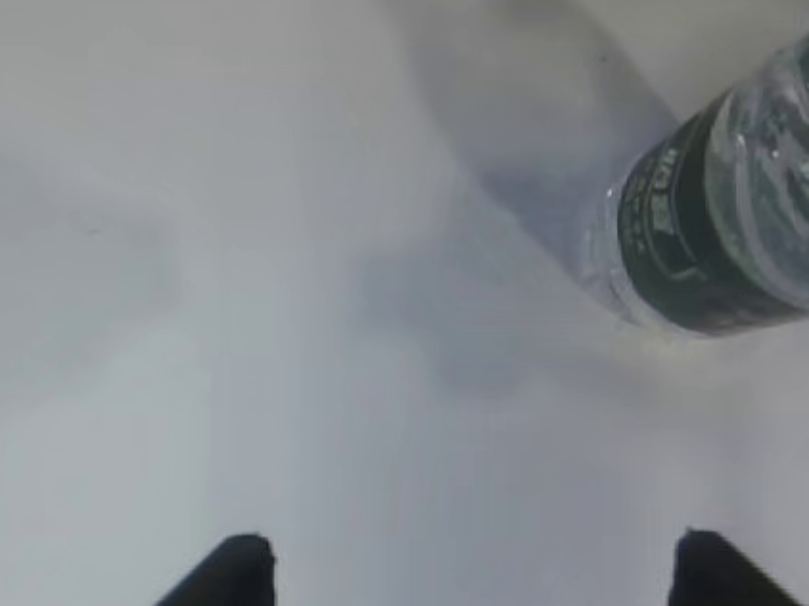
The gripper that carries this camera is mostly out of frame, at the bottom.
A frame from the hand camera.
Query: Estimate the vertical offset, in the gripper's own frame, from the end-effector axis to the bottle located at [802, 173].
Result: 0.040 m up
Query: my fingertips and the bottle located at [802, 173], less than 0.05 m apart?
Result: no
